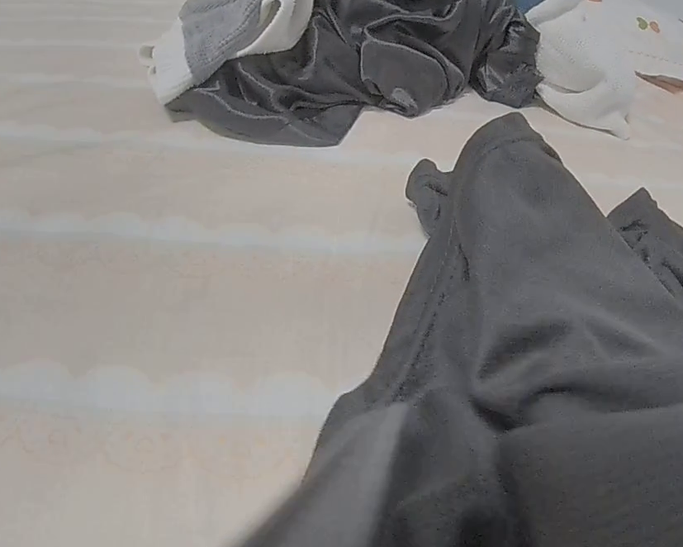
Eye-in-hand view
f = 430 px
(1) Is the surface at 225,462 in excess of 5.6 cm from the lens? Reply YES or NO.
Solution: YES.
